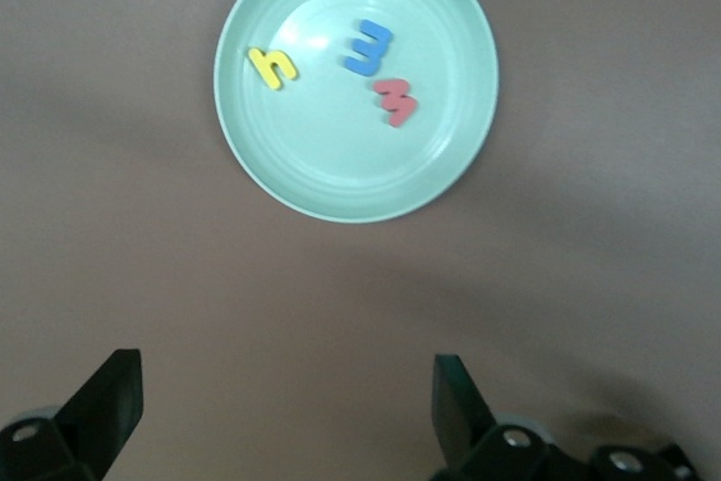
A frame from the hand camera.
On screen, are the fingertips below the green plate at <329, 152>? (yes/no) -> Yes.
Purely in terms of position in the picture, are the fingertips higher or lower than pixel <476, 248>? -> The fingertips are lower in the picture.
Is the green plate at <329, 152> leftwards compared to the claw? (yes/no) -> No.
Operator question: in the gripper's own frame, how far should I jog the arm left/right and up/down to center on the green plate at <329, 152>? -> Move the gripper 0.7 inches to the right and 2.8 inches up.
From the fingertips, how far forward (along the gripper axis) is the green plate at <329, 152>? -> 8.8 inches from the fingertips.
